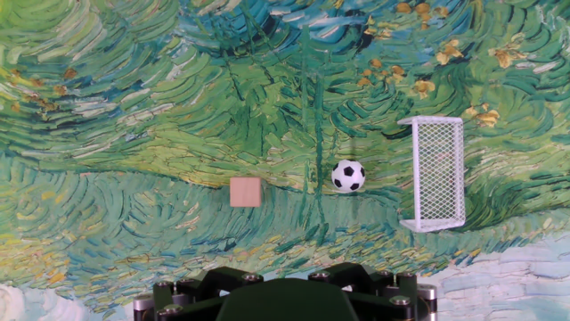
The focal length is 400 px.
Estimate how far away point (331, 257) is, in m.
0.45
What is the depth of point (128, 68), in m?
0.44
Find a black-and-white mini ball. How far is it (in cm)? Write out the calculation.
Location: (349, 176)
Edge pixels: (331, 176), (364, 176)
Size in pixels = 364 - 331 = 33 px
Real size ≈ 3.4 cm
Depth = focal length × real size / size in pixels = 400 × 3.4 / 33 = 41.2 cm
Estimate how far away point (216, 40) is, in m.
0.44
